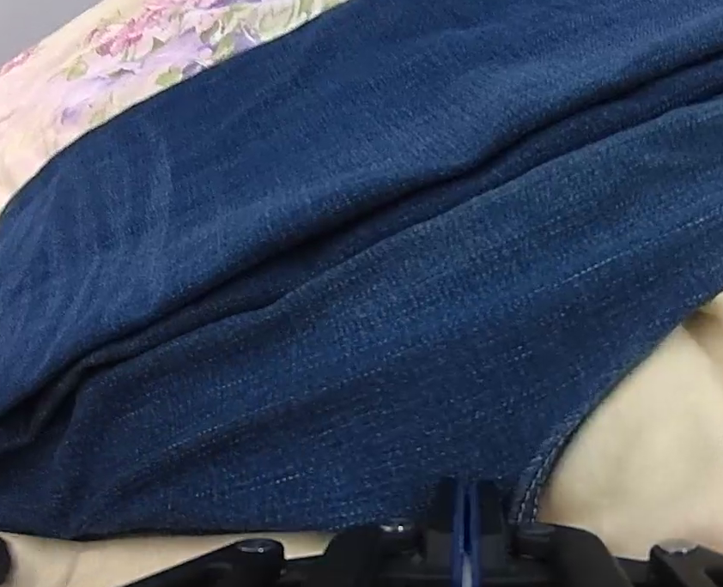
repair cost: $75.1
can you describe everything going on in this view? a dark blue denim garment, which looks like a pair of jeans, is spread over a cream fabric surface and fills most of the view. there's some floral fabric in pink, purple and green at the top left, with a bit of plain grey in the corner. black gripper parts poke in along the bottom edge.
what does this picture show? it's a close-up of dark blue denim lying on cream and floral fabric, with part of a black gripper at the bottom.
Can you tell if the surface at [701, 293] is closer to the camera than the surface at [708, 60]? Yes.
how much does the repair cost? the repair costs $75.1.
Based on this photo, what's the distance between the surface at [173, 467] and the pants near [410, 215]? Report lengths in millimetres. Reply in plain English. Measured point to point, the surface at [173, 467] and the pants near [410, 215] are 107 mm apart.
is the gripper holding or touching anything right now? doesn't look like it's holding anything
